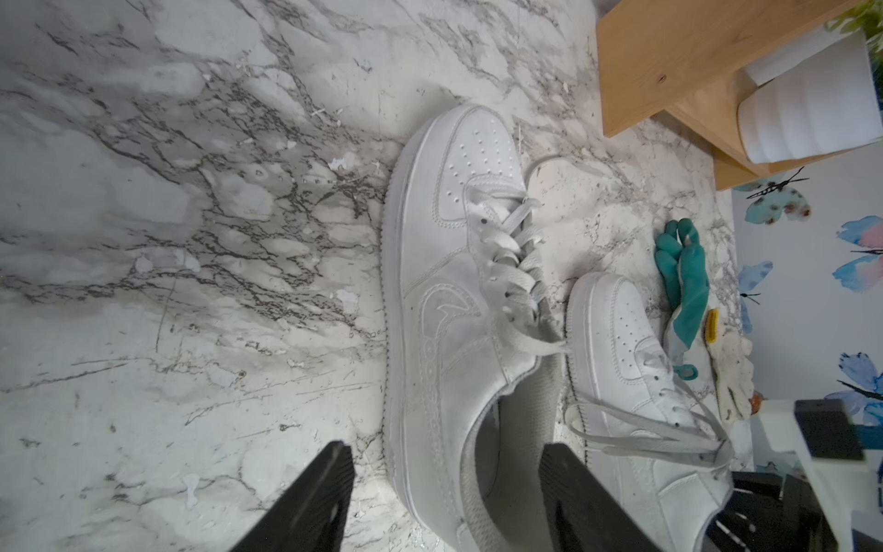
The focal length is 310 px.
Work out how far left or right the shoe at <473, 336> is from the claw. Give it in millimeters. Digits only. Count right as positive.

15

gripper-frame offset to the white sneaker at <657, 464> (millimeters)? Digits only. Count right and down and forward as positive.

178, 157, 104

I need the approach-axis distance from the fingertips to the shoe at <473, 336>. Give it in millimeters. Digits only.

73

